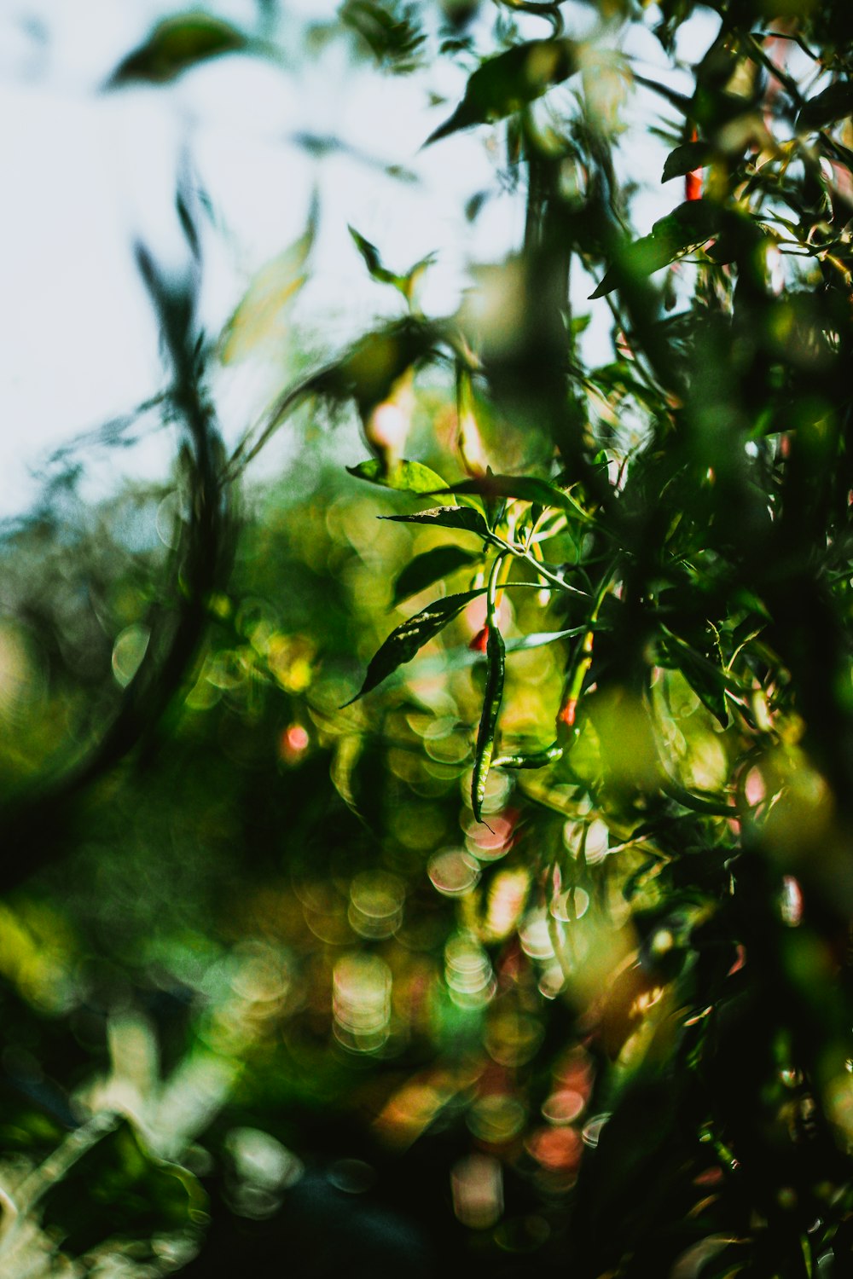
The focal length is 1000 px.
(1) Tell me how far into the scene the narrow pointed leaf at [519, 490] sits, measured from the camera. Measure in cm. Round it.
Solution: 35 cm.
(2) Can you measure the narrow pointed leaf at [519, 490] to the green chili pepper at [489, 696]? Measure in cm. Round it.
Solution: 7 cm.
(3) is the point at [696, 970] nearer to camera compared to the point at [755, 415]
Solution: No.
